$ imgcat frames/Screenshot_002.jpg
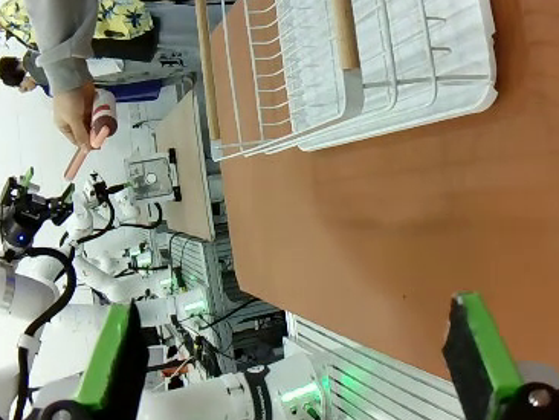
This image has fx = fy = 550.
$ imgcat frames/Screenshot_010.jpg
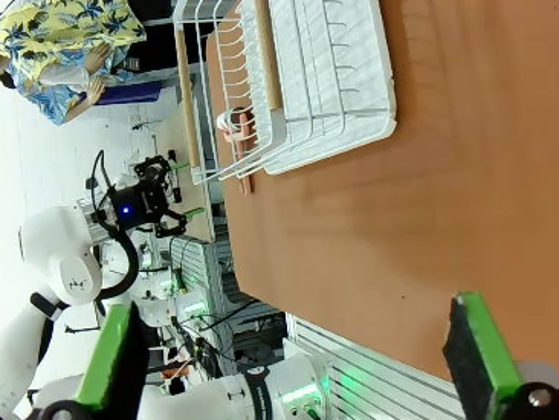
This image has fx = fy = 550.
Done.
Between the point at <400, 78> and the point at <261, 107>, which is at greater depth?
The point at <261, 107>.

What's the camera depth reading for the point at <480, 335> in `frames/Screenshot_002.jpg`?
About 12.2 cm.

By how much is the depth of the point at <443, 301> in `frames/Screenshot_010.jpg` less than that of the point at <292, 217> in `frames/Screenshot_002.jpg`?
38.6 cm.

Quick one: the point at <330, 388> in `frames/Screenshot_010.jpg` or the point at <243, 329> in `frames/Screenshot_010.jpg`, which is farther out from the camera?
The point at <243, 329> in `frames/Screenshot_010.jpg`.

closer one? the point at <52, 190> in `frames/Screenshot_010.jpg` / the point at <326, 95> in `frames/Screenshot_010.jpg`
The point at <326, 95> in `frames/Screenshot_010.jpg`.

